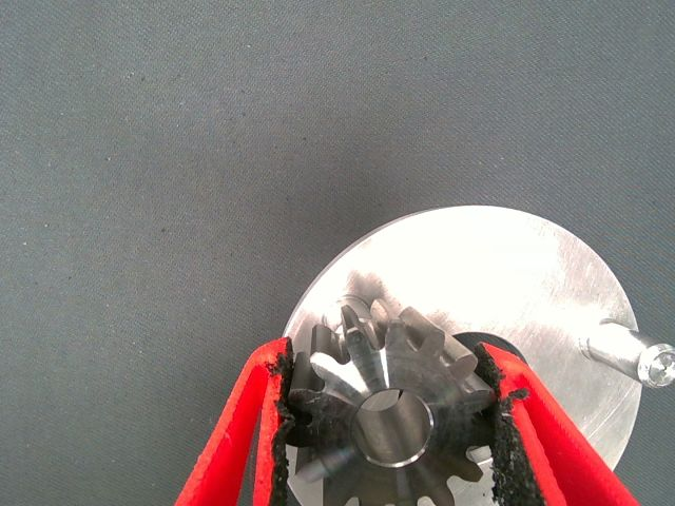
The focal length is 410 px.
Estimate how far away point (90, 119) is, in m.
0.126
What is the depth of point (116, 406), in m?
0.141
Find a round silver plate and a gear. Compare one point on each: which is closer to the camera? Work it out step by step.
Round silver plate: at (498, 271), depth ≈ 14.2 cm
Gear: at (387, 397), depth ≈ 7.8 cm
Compare the depths: 7.8 < 14.2
Closer to the camera: gear
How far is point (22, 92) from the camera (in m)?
0.122
